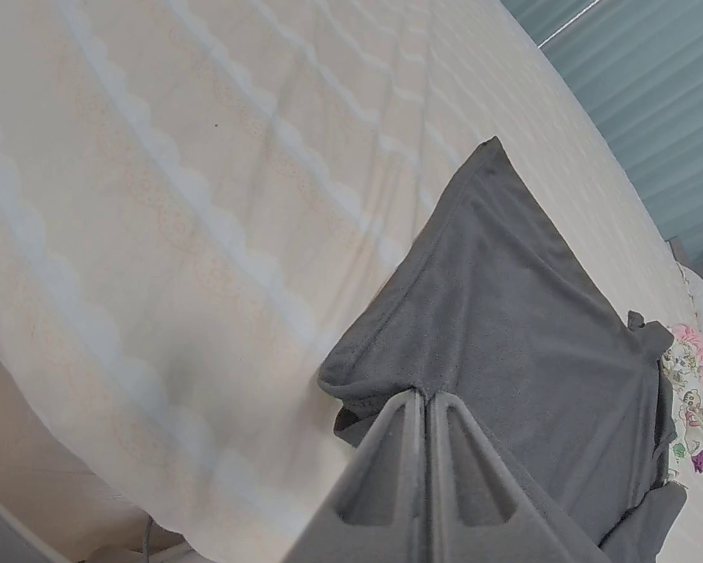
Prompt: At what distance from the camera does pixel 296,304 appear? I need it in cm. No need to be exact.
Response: The scene depth at pixel 296,304 is 18 cm.

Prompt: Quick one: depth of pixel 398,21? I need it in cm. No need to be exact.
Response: In camera coordinates, pixel 398,21 has a depth of 34 cm.

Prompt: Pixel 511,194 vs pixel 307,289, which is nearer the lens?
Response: Of pixel 511,194 and pixel 307,289, nearest the camera position is pixel 307,289.

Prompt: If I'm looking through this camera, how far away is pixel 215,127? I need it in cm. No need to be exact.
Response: From the lens, pixel 215,127 is about 18 cm away.

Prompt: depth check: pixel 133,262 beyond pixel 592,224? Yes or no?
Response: No.

